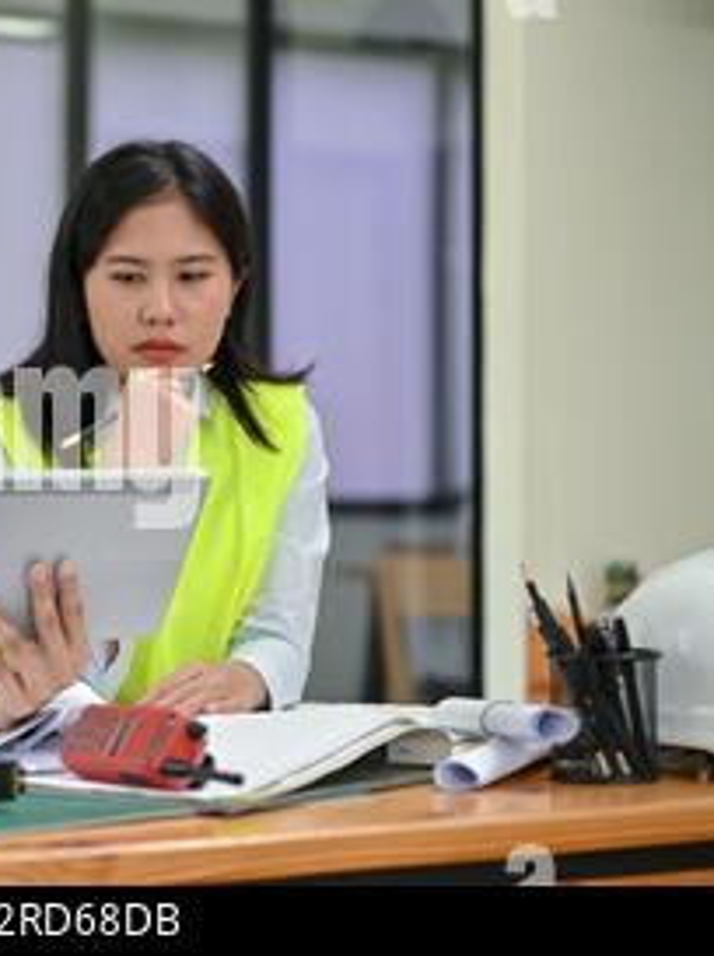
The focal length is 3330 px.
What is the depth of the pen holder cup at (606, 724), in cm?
266.9
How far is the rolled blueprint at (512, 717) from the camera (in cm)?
265.5
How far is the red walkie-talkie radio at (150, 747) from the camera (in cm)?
256.8
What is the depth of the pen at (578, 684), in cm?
268.5
